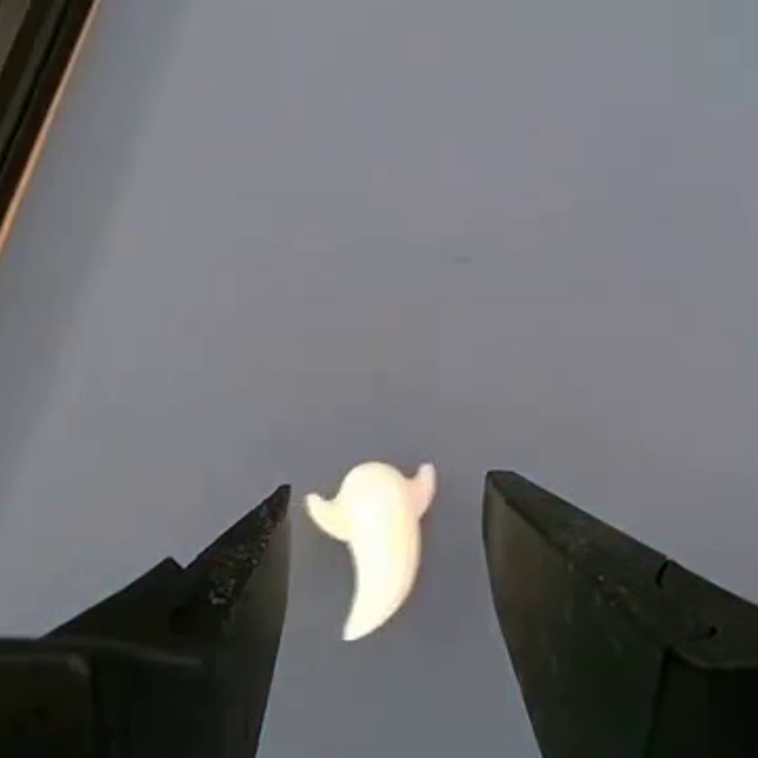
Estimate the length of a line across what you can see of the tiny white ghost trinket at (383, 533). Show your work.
Real span ~ 2.7 cm
Endpoints: (363, 463), (404, 602)
Span in pixels = sqrt((404 - 363)**2 + (602 - 463)**2) = 145 px
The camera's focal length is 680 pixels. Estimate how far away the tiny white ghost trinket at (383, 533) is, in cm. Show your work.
Distance = focal length * real span / span in pixels = 680 * 2.7 / 145 = 12.7 cm
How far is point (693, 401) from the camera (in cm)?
13.5
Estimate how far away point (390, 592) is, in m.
0.13
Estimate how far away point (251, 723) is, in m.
0.08
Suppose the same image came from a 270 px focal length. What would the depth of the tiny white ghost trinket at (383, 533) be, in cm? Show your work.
Distance = focal length * real span / span in pixels = 270 * 2.7 / 145 = 5.0 cm
